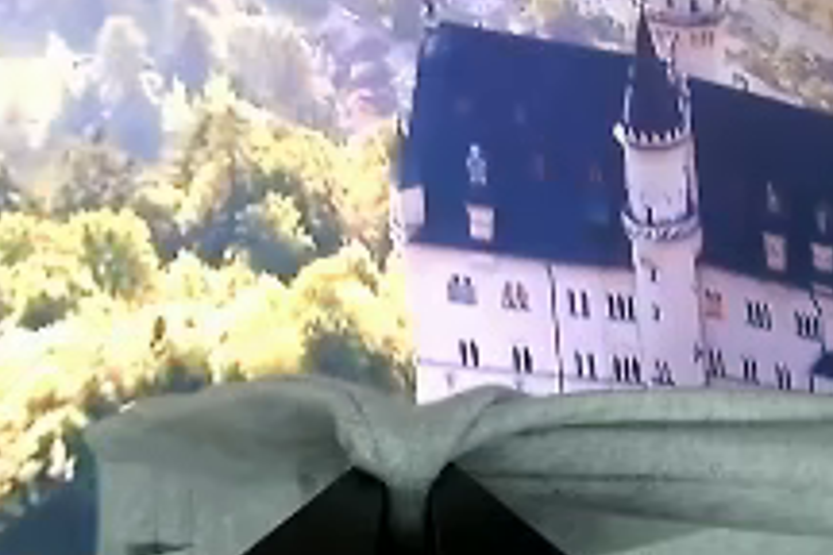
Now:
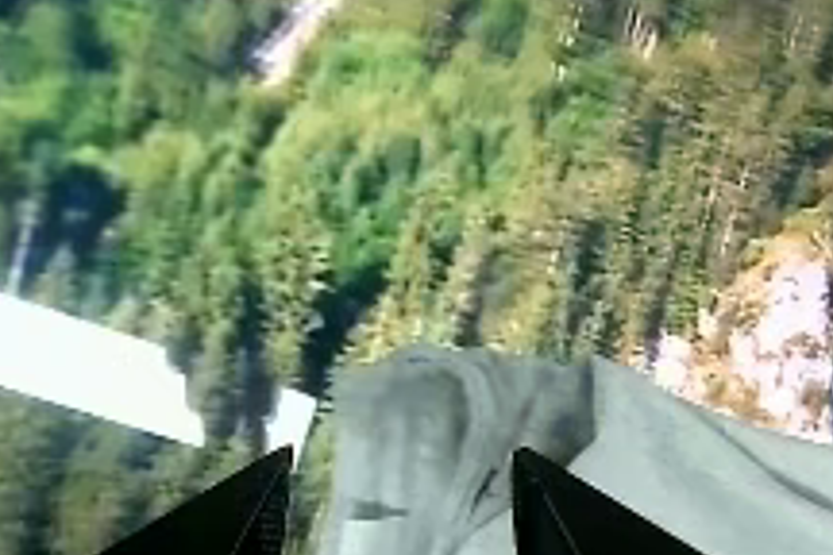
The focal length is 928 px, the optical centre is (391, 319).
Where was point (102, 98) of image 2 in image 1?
out of view
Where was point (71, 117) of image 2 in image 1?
out of view
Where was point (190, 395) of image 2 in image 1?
out of view
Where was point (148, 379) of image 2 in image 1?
out of view
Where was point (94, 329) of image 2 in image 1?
out of view
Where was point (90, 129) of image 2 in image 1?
out of view
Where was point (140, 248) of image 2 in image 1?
out of view
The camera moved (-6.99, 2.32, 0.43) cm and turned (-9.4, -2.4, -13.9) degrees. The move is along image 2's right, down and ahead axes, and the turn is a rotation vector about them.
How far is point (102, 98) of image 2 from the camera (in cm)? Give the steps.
Match in image 1: out of view, so can't triangulate
Depth ≈ 31.5 cm
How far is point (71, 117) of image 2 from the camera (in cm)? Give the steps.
Match in image 1: out of view, so can't triangulate
Depth ≈ 31.4 cm
